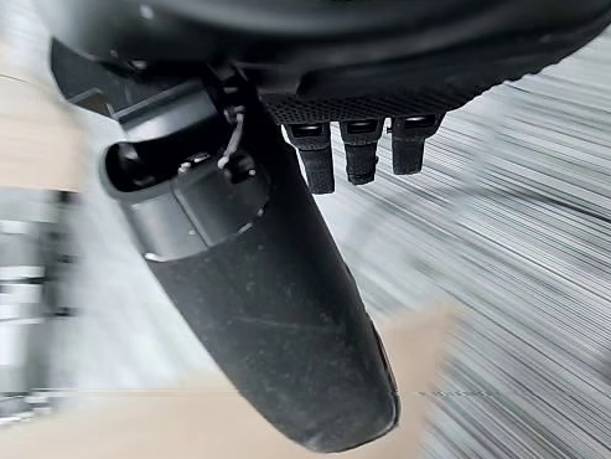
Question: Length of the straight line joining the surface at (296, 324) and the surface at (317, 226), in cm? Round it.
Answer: Looks like 2 centimetres.

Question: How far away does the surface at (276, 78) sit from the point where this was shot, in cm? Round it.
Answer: It's roughly 6 centimetres from the lens.

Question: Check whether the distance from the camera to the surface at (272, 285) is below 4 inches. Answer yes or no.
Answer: yes

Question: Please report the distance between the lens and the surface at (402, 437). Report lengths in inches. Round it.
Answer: Approximately 22 inches.

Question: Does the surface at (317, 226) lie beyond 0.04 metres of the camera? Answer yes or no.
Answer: yes

